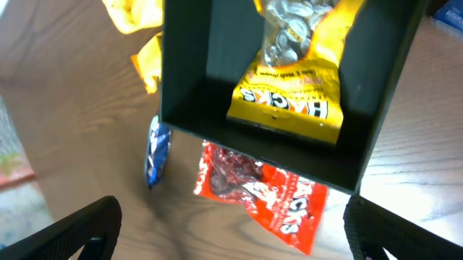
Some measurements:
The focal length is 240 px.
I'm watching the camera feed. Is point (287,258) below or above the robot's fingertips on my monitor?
below
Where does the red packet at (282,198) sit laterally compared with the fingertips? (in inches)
2.2 inches to the right
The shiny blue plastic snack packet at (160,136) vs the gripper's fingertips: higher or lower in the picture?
higher
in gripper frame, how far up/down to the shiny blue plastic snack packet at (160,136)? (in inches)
3.1 inches down
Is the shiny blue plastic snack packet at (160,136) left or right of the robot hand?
left
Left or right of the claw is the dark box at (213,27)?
left
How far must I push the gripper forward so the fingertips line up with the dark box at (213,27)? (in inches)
8.9 inches
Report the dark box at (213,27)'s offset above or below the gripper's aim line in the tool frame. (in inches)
2.6 inches up
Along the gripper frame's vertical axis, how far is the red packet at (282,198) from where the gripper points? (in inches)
4.0 inches down
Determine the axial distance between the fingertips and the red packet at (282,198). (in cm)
12.6 centimeters
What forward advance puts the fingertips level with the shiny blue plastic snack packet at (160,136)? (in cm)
23.3 centimeters
